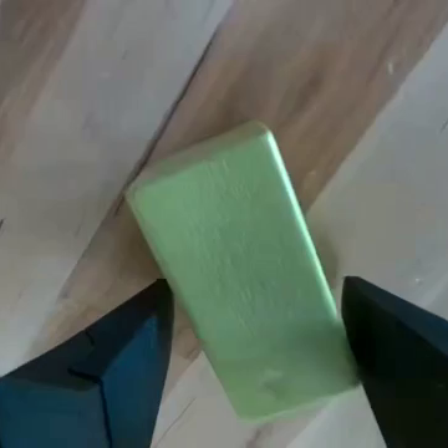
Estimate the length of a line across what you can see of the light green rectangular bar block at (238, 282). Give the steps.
True span: about 3.1 cm
Edge pixels: (184, 306), (315, 250)
Span in pixels = sqrt((315 - 184)^2 + (306 - 250)^2) = 142 px
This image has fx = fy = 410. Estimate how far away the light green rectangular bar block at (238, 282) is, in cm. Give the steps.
Depth = focal length * true span / span in pixels = 410 * 3.1 / 142 = 9.0 cm
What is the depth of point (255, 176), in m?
0.082
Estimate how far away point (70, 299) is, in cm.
11.6
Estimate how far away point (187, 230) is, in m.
0.085
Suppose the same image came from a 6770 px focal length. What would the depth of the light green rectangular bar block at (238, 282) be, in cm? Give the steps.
Depth = focal length * true span / span in pixels = 6770 * 3.1 / 142 = 147.8 cm
